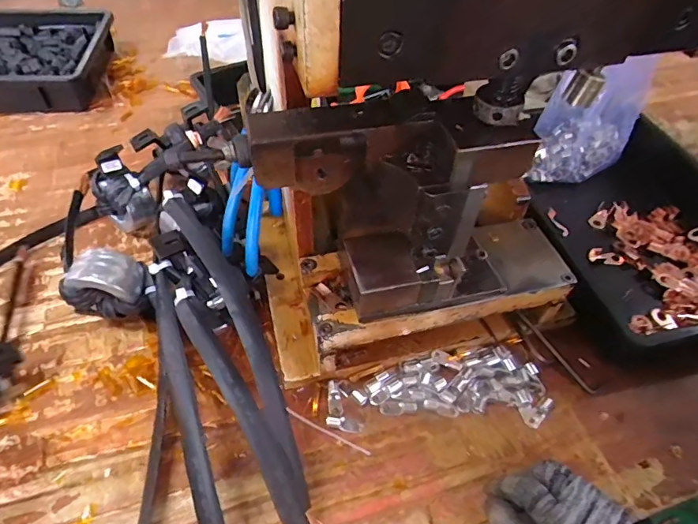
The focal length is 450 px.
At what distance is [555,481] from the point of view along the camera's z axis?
1.087ft

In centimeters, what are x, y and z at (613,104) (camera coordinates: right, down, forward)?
(36.7, -21.9, 62.6)

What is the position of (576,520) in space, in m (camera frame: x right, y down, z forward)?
(0.157, 0.179, 0.311)

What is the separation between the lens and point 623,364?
441 millimetres

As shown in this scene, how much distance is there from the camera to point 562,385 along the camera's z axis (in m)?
0.428

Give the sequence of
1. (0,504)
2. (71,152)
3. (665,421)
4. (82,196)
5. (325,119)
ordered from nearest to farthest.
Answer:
(325,119)
(0,504)
(665,421)
(82,196)
(71,152)

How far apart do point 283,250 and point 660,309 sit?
40.6cm

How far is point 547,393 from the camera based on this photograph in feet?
1.369

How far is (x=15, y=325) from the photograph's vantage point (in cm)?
45.1

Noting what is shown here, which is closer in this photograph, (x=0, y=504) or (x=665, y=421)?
(x=0, y=504)

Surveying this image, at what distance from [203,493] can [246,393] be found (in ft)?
0.238

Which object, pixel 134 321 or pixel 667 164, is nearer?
pixel 134 321

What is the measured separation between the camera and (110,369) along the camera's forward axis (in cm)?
42.3

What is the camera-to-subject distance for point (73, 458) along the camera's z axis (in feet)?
1.226

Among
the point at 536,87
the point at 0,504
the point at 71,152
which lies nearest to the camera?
the point at 0,504

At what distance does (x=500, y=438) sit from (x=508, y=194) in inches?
9.34

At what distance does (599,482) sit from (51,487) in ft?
1.463

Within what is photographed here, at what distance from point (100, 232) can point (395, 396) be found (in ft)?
1.298

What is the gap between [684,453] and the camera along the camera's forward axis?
388 millimetres

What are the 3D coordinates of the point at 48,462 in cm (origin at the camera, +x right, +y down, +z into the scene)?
(-24.7, 16.5, 37.0)

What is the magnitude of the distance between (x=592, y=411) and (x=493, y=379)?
0.093 metres

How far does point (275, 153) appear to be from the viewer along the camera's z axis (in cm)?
26.4

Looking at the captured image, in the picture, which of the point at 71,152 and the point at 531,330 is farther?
the point at 71,152
